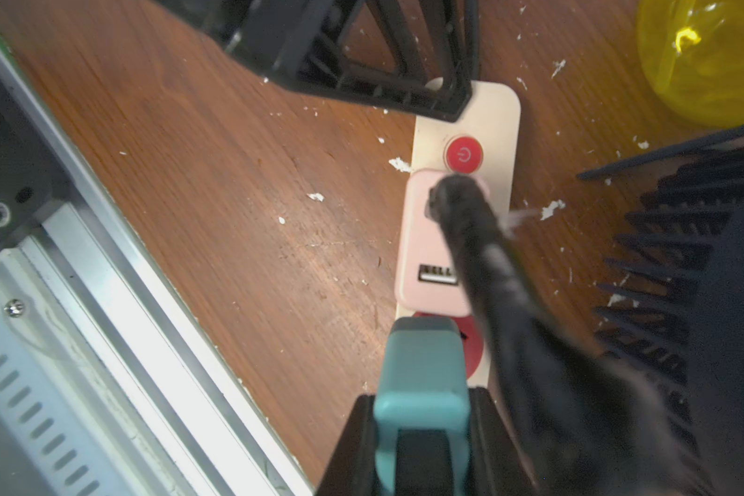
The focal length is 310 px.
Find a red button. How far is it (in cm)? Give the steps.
Location: (463, 154)
Endpoints: (444, 154), (483, 154)
Size in pixels = 483 - 444 = 39 px
Physical size ≈ 1.9 cm
Distance from the camera = focal length · physical size / size in pixels = 310 · 1.9 / 39 = 15.1 cm
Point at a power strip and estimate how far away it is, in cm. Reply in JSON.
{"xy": [502, 114], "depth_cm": 15.3}
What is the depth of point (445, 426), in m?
0.068
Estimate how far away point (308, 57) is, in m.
0.085
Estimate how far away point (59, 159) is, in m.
0.184
